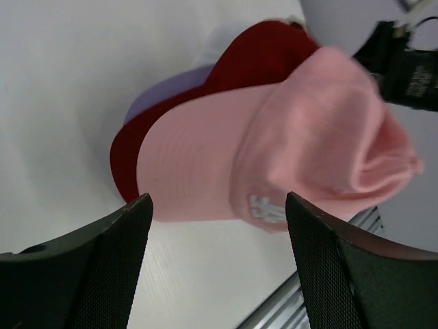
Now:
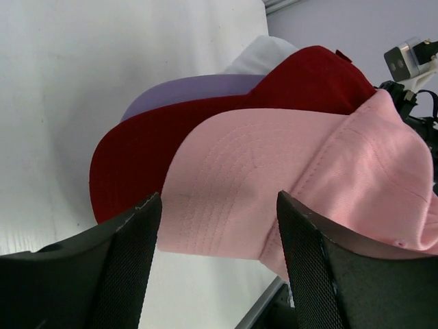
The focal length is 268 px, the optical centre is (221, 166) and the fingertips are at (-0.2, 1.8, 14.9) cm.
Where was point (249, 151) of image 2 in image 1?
[194, 136]
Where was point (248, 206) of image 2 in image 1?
[205, 181]
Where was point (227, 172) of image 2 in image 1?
[180, 156]
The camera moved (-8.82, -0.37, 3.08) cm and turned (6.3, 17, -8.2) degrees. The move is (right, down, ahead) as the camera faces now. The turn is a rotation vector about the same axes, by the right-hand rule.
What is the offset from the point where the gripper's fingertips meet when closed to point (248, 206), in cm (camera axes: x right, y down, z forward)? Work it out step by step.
Match in image 1: (205, 181)
Lens distortion: small
Without the rotation = (205, 181) rotated by (-6.3, -17, 8.2) degrees = (116, 204)
Disparity in x = 116 - 248 = -132 px
Pixels from centre = 116 - 221 = -105 px
Depth = (focal length * move right - pixels from centre * move ahead) / disparity = (268 * (-8.82) - (-105) * 3.08) / (-132) = (-2363.76 - (-323.4)) / (-132) = -2040.36 / (-132) = 15.5 cm
Right of the camera = (x - centre x) * depth / focal length = (248 - 221) * 15.5 / 268 = 1.6 cm
Down from the camera = (y - centre y) * depth / focal length = (206 - 166) * 15.5 / 268 = 2.3 cm
Offset = (right, down, depth) - fingertips = (1.6, 2.3, 15.5) - (-0.2, 1.8, 14.9) = (1.8, 0.5, 0.6) cm
Between the fingers? yes
